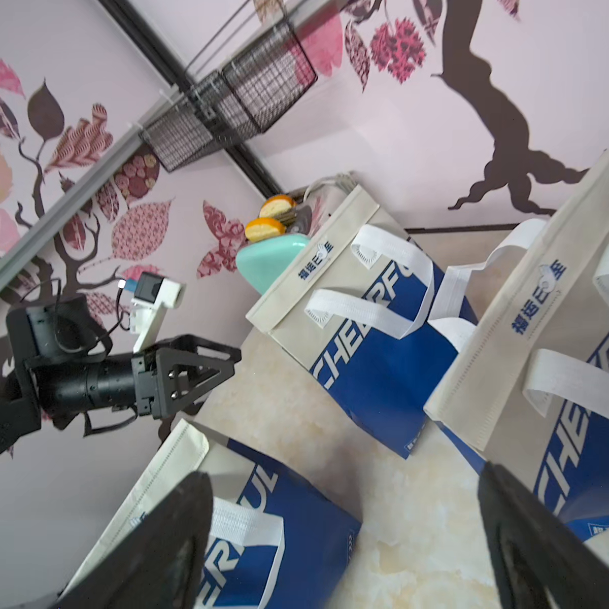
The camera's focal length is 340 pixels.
The lateral offset of the bag at (x=285, y=572) from the gripper fingertips is 2.3 inches left.
Along the gripper's pointing direction, the white handle strap at (x=373, y=244) lies ahead of the fingertips by 11.5 inches.
Centering the tool tip on the white handle strap at (x=373, y=244) calls for a sideways translation of 1.2 inches right.
Moving straight along its axis, the tool tip reaches the level of the bag at (x=285, y=572) after 4.8 inches.
